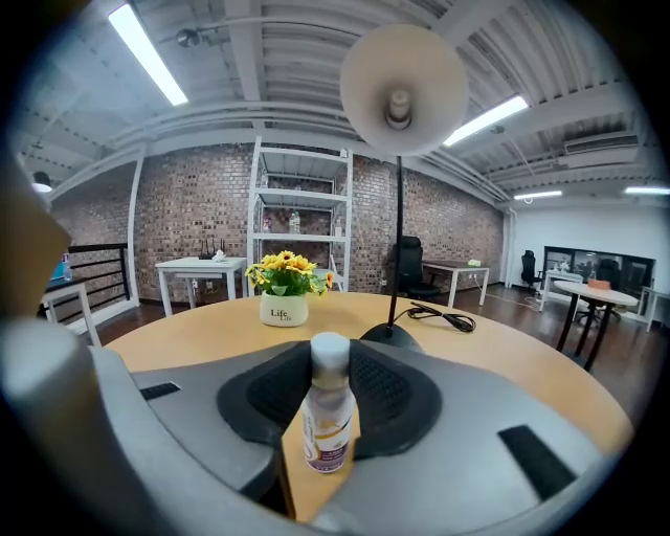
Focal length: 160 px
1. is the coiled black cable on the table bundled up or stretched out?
It's bundled up in loose loops on the table.
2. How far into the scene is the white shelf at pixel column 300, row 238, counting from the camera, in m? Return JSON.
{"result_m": 1.50}
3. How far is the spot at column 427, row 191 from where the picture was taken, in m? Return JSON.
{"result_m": 2.59}
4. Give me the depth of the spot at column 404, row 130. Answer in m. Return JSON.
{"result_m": 0.16}
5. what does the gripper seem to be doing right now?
grasping a small white-capped bottle
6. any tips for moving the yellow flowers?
hold the pot, not the blooms, and keep it level
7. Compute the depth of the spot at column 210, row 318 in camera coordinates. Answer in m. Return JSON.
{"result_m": 0.36}
